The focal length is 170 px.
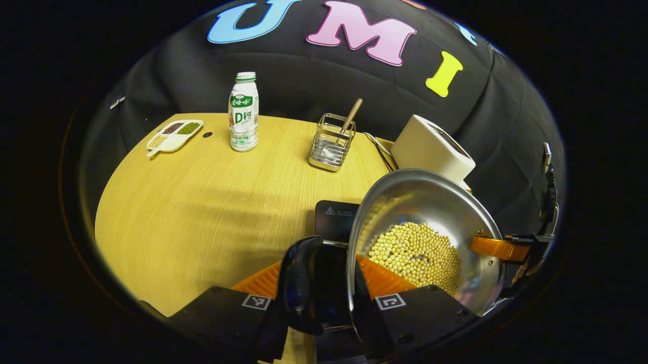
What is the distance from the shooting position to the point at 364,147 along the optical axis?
1.497 feet

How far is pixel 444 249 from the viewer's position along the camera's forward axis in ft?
0.577

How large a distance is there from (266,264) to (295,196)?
14.2 centimetres

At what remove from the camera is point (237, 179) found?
278mm

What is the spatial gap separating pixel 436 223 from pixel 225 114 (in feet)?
2.233

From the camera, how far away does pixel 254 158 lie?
32.7cm

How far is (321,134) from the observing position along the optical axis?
1.117 ft

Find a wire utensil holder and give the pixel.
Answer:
[331,141]

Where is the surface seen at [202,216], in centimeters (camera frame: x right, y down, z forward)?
(-19.7, 5.8, 20.6)

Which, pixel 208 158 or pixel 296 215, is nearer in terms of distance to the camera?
pixel 296 215

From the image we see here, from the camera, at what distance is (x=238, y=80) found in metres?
0.209

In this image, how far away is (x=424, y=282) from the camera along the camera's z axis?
0.139m

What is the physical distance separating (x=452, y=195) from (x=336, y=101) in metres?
0.505

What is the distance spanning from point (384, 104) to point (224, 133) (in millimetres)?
556

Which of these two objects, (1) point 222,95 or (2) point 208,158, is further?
(1) point 222,95

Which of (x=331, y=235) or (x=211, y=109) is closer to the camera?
(x=331, y=235)

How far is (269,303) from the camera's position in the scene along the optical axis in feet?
0.187

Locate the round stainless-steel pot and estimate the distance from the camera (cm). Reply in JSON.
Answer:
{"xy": [435, 202], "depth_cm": 20.7}

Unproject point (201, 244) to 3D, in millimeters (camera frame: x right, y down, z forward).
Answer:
(-182, 101, 174)
